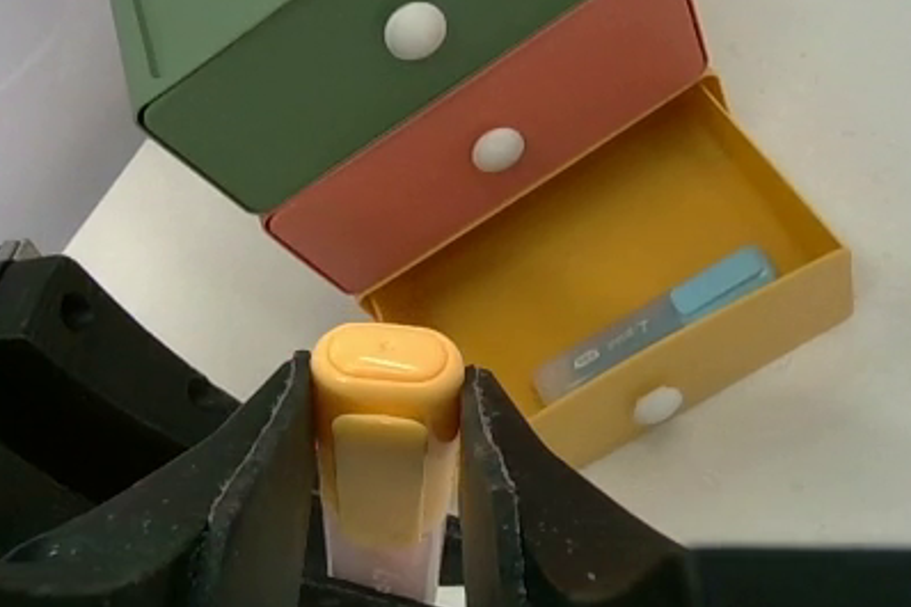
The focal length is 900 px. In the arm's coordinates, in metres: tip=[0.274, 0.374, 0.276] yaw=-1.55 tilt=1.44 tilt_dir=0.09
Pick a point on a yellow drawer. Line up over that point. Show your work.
Yellow drawer: at (680, 191)
Spot straight below the gripper: (390, 391)
Error right in the picture ~ 0.016 m
Error up in the picture ~ 0.204 m
Picture right, in the arm's axes = (cos(yaw), sin(yaw)) = (cos(-1.55), sin(-1.55)) = (0.021, -1.000)
Picture up, in the arm's axes = (-sin(yaw), cos(yaw)) = (1.000, 0.021)
Move = error right * picture right + error up * picture up = 0.016 * (0.021, -1.000) + 0.204 * (1.000, 0.021) = (0.204, -0.012) m
New position = tip + move = (0.274, 0.374) + (0.204, -0.012) = (0.478, 0.362) m
Distance to move = sqrt(0.204**2 + (-0.012)**2) = 0.204 m
Lined up already (within 0.02 m)? 0.204 >= 0.02, so no
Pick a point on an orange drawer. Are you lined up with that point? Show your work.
Orange drawer: at (623, 53)
Spot straight below the gripper: (390, 391)
Error right in the picture ~ 0.019 m
Error up in the picture ~ 0.196 m
Picture right, in the arm's axes = (cos(yaw), sin(yaw)) = (cos(-1.55), sin(-1.55)) = (0.021, -1.000)
Picture up, in the arm's axes = (-sin(yaw), cos(yaw)) = (1.000, 0.021)
Move = error right * picture right + error up * picture up = 0.019 * (0.021, -1.000) + 0.196 * (1.000, 0.021) = (0.196, -0.015) m
New position = tip + move = (0.274, 0.374) + (0.196, -0.015) = (0.470, 0.359) m
Distance to move = sqrt(0.196**2 + (-0.015)**2) = 0.197 m
Lined up (within 0.02 m)? 0.197 >= 0.02, so no
